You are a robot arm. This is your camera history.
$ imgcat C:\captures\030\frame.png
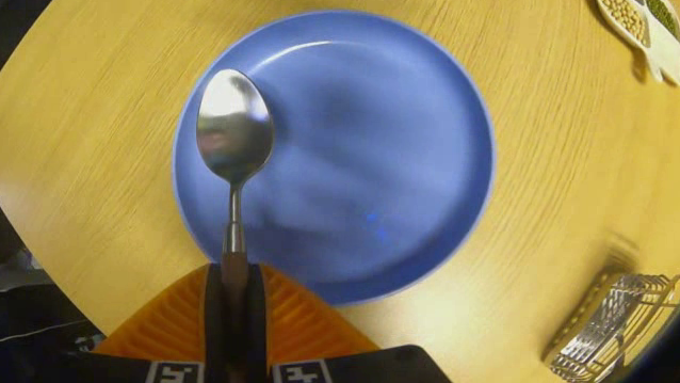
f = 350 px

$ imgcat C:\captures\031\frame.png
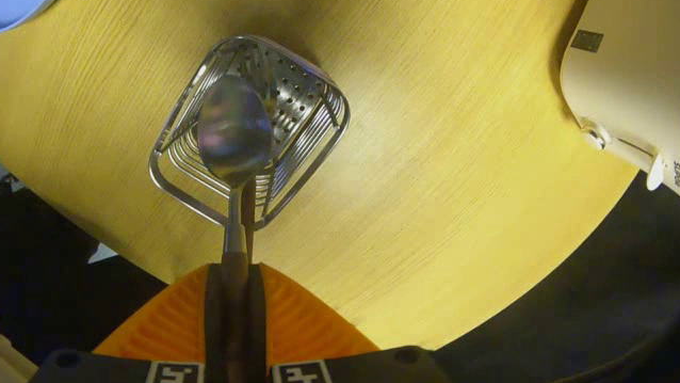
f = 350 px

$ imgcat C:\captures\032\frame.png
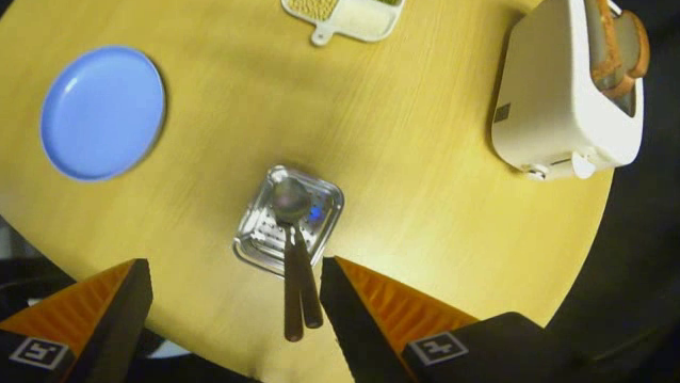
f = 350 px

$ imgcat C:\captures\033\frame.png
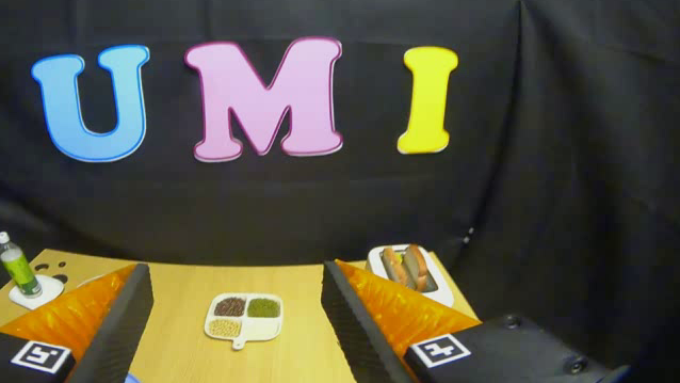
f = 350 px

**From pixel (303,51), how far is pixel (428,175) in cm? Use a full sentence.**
Pixel (303,51) and pixel (428,175) are 47.8 centimetres apart.

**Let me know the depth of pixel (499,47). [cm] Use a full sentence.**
The camera is separated from pixel (499,47) by 79.2 centimetres.

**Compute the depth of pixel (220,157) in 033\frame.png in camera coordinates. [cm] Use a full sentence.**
The depth at pixel (220,157) in 033\frame.png is 76.9 centimetres.

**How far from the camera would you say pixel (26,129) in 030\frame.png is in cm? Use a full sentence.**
Looking through the camera, pixel (26,129) in 030\frame.png is about 25.3 centimetres away.

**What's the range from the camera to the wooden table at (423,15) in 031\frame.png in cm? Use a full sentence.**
Along the camera's viewing axis, the wooden table at (423,15) in 031\frame.png is 23.7 centimetres out.

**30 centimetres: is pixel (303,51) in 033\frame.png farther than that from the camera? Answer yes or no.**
yes

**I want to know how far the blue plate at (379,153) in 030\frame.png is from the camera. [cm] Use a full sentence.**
The range from the camera to the blue plate at (379,153) in 030\frame.png is 22.7 centimetres.

